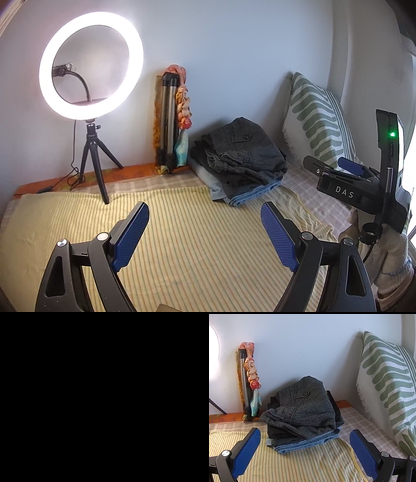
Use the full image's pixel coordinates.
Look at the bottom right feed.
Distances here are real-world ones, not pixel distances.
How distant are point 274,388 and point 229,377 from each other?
22.3 cm

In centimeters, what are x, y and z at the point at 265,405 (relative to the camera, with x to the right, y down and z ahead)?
(-22.0, 3.7, 51.1)

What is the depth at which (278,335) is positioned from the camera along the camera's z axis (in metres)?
0.403

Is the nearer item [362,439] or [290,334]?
[362,439]

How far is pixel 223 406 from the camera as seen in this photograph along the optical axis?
443mm

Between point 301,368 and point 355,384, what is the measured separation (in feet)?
1.230

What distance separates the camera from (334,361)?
1.820 ft

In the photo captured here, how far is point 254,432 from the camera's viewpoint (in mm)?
90

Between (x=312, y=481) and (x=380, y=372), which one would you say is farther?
(x=380, y=372)

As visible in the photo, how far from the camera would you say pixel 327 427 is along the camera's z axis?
0.315m

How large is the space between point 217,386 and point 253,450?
1.679 feet

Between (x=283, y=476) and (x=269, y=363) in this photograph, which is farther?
(x=269, y=363)

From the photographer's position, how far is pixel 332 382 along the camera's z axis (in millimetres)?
607

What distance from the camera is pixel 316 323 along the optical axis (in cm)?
43.0

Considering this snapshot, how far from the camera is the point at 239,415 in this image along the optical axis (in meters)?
0.459

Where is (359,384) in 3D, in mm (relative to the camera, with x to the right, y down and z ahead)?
(258, -73, 584)

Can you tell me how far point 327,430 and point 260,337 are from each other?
16.53 inches
